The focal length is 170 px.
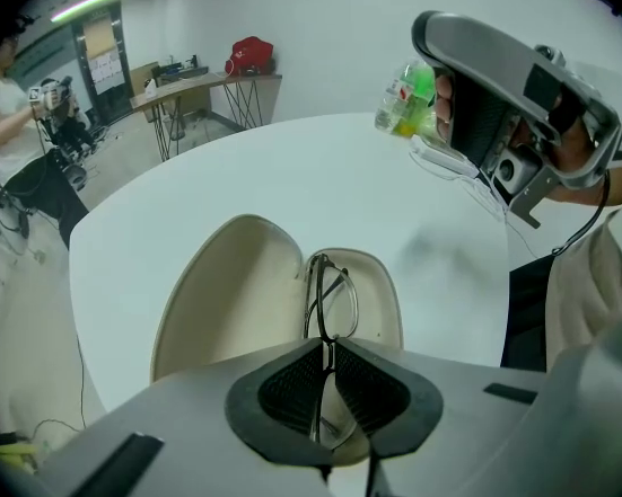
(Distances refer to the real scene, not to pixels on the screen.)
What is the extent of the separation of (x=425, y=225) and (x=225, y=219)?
277mm

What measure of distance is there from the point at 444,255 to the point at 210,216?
1.024 ft

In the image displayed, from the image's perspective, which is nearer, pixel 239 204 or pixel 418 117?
pixel 239 204

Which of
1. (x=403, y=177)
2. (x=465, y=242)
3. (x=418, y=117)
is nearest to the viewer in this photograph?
(x=465, y=242)

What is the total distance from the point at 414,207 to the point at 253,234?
0.827ft

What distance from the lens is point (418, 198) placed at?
10.49 inches

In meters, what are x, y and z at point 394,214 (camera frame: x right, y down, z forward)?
(0.121, -0.051, 0.230)

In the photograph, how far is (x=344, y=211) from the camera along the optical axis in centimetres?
21.7

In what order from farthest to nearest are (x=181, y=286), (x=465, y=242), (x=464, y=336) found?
(x=465, y=242), (x=464, y=336), (x=181, y=286)

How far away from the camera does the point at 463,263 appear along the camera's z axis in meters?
0.205

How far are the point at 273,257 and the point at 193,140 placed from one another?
2347 millimetres

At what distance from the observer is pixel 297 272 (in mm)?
149

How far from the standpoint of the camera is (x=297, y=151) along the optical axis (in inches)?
11.02

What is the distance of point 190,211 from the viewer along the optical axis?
0.186 m

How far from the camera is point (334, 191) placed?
0.772ft

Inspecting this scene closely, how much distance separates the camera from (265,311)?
0.132 meters

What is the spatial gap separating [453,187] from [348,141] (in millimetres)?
282

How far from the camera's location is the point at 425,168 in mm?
349

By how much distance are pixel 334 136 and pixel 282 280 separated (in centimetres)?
34.4

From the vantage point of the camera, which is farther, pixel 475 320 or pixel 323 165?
pixel 323 165

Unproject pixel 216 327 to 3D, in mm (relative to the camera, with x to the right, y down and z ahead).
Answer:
(-72, 58, 114)

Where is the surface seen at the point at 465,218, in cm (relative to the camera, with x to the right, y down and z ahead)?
(31.9, -6.8, 27.4)

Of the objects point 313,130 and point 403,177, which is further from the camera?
point 313,130
